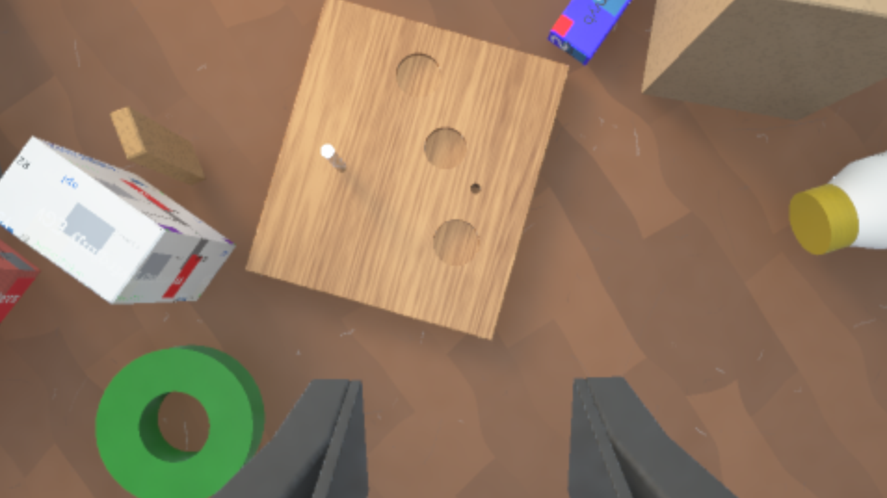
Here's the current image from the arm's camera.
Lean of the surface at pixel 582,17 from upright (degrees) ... 90
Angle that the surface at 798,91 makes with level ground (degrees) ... 90
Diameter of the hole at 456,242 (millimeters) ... 22
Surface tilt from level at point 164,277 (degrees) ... 90
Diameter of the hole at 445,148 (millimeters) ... 20
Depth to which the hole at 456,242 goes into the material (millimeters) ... 4
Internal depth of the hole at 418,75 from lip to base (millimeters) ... 3
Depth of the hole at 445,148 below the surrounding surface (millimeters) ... 5
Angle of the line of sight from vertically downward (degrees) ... 4
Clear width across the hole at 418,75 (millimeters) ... 21
